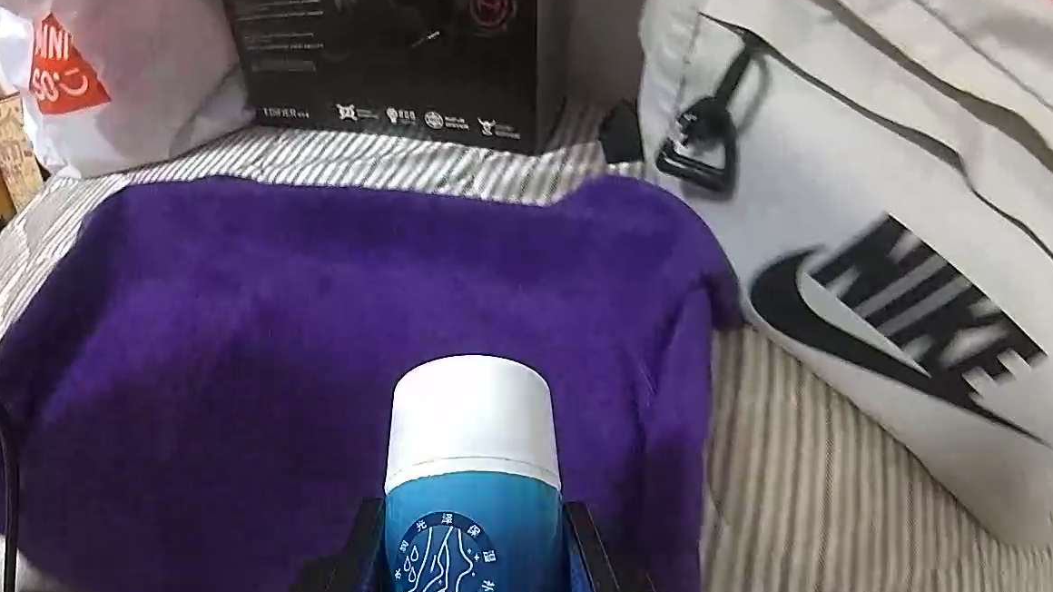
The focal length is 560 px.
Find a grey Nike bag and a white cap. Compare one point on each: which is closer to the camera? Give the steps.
Grey Nike bag: pixel (914, 155), depth ~ 13.7 cm
White cap: pixel (475, 413), depth ~ 10.1 cm
Compare the depths: 10.1 < 13.7
Closer to the camera: white cap
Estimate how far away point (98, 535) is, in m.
0.196
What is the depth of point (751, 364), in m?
0.231
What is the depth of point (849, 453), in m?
0.202
